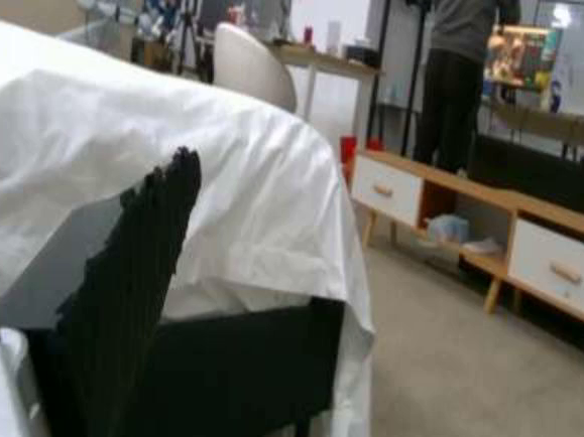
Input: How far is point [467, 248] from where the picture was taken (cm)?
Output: About 193.2 cm from the camera.
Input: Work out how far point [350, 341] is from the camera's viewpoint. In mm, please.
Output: Looks like 778 mm.
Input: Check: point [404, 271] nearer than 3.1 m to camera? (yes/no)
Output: yes
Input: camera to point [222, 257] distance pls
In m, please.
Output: About 0.622 m.
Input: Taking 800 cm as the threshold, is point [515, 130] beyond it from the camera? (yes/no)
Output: no
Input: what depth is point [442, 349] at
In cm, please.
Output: Looks like 157.6 cm.
